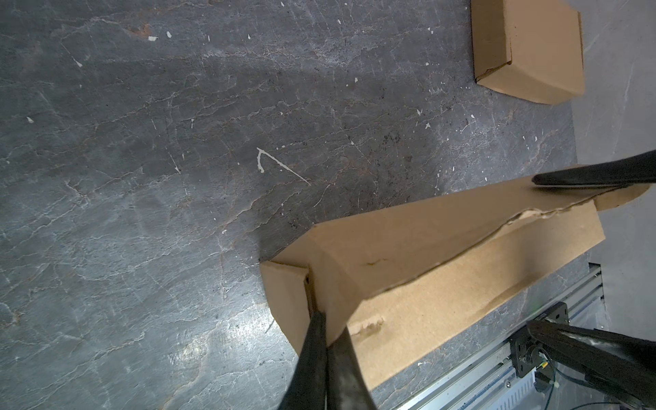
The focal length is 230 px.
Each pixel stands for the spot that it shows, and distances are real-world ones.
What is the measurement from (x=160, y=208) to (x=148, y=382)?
5.51 inches

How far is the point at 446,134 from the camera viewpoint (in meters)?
0.366

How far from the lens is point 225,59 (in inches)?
9.17

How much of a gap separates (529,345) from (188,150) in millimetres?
625

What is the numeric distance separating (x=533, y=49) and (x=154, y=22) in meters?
0.543

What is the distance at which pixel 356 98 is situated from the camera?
29.7 centimetres

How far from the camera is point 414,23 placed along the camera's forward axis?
0.344m

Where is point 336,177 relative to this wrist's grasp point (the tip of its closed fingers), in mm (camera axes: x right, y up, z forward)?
(11, 70, 187)

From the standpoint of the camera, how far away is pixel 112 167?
0.194 m

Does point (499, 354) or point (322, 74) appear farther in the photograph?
point (499, 354)

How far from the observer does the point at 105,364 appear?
187mm

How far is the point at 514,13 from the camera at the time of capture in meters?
0.366

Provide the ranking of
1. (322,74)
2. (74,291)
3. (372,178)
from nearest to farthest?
(74,291) → (322,74) → (372,178)

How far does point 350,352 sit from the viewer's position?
69 millimetres

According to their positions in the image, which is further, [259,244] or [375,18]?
[375,18]

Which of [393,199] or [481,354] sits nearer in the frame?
[393,199]

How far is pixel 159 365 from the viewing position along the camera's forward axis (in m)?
0.202

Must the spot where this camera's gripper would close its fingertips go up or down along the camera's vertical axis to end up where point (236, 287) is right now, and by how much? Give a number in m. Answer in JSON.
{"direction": "down", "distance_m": 0.037}

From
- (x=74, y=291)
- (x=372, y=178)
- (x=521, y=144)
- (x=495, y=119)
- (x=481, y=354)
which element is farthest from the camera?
(x=521, y=144)

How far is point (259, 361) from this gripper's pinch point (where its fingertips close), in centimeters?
19.3

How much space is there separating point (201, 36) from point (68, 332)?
0.262 m

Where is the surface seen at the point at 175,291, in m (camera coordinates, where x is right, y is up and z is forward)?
(-0.138, -0.083, 0.209)

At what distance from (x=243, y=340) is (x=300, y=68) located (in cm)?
28.1

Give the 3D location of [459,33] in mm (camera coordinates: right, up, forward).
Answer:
(222, 254, 388)

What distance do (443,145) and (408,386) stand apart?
331 millimetres

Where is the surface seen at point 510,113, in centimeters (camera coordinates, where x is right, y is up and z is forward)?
(35.5, 14.6, 44.5)

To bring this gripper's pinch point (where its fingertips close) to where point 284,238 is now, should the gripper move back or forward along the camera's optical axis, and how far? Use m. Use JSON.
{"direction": "forward", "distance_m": 0.158}
